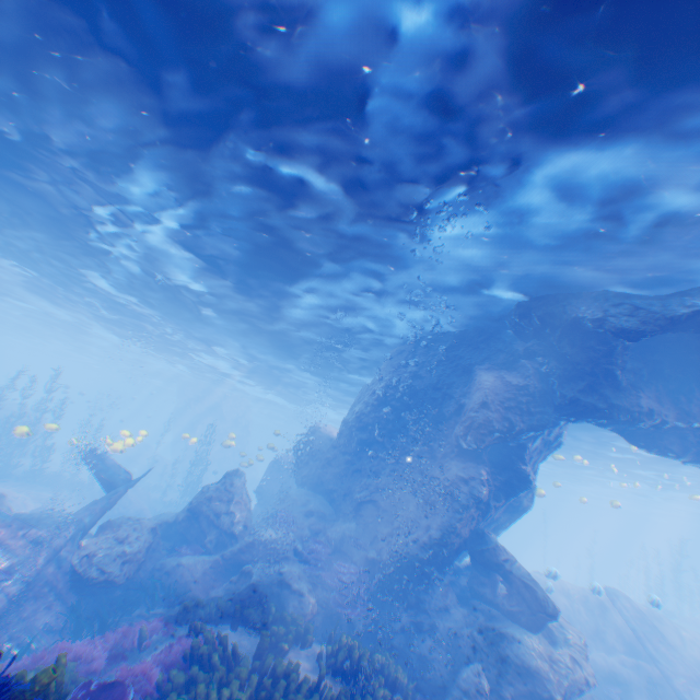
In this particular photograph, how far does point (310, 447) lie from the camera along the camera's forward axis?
19.7m

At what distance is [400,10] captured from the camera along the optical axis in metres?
5.25

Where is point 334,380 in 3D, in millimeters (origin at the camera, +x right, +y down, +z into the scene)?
(-1265, 2400, 27922)

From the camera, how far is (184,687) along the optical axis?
6492 millimetres

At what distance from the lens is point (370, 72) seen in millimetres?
6160

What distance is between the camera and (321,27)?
225 inches

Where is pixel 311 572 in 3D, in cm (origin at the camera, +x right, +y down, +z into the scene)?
(-149, 855, 1344)

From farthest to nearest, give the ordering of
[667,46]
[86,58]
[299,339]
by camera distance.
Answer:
[299,339] → [86,58] → [667,46]

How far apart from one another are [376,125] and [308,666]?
41.0 feet

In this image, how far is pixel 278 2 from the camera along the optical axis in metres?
5.54

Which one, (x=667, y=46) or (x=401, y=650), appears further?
(x=401, y=650)

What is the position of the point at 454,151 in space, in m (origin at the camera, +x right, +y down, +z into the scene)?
(2.14, -4.06, 7.16)

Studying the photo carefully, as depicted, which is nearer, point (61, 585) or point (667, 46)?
point (667, 46)

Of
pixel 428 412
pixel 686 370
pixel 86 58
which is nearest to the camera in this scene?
pixel 86 58

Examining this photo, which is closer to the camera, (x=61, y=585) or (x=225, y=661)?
(x=225, y=661)

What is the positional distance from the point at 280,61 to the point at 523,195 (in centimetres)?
557

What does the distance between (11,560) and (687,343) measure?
20.8 m

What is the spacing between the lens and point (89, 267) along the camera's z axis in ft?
59.8

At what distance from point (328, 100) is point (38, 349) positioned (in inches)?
2939

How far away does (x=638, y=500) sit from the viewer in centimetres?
5009

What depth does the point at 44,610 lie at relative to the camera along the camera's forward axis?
10547mm

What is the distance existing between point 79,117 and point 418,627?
17699 mm

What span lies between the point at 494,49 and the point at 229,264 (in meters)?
11.3
